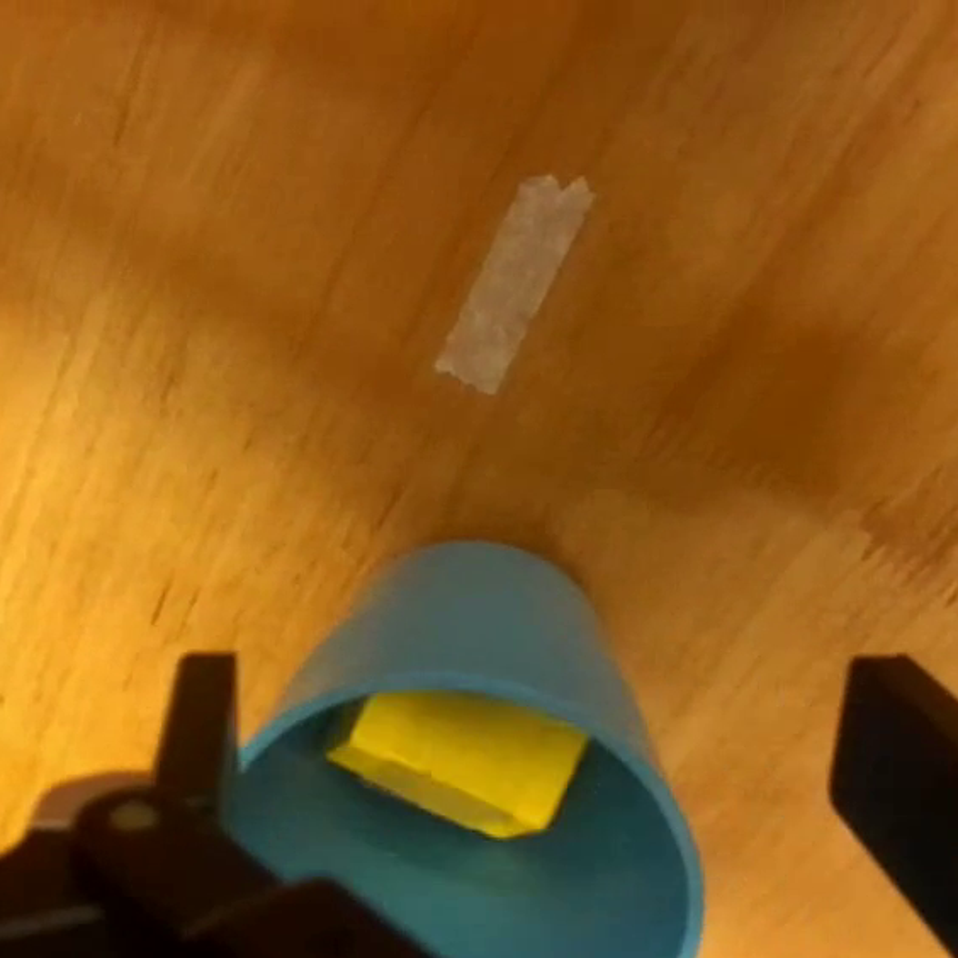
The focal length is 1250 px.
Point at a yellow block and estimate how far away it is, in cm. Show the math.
Position in the image: (447, 749)
Edge pixels: (357, 712), (563, 794)
Span in the image = √((563 − 357)² + (794 − 712)²) = 222 px
Physical span ≈ 4.0 cm
Distance from the camera = focal length × physical span ÷ span in the image = 1250 × 4.0 ÷ 222 = 22.5 cm
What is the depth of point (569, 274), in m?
0.231
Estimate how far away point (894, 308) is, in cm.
22.5
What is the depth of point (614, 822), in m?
0.223
